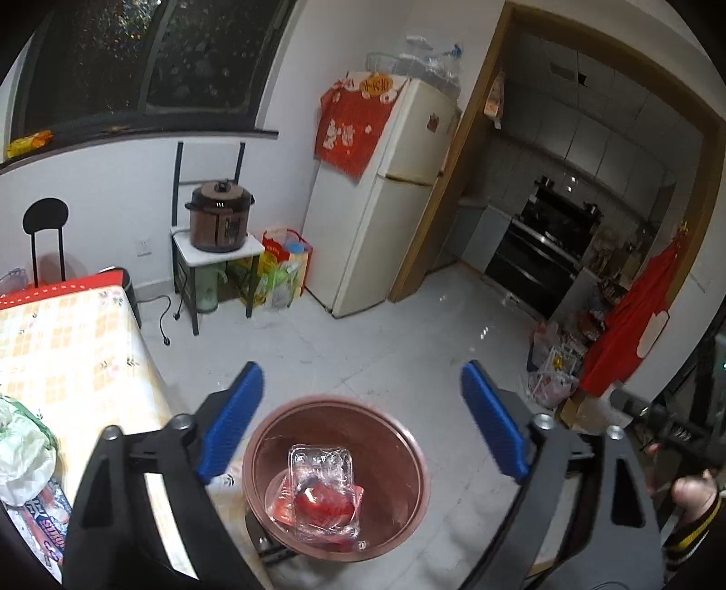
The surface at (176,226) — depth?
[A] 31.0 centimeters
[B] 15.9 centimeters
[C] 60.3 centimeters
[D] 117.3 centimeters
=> D
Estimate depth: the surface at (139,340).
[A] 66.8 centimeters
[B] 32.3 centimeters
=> B
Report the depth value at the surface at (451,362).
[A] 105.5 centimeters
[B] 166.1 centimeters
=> B
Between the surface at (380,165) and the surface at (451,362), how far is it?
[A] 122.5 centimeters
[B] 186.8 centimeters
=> A
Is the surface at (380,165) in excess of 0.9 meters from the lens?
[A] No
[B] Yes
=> B
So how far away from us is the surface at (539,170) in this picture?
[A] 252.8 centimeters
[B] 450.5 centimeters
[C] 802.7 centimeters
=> A
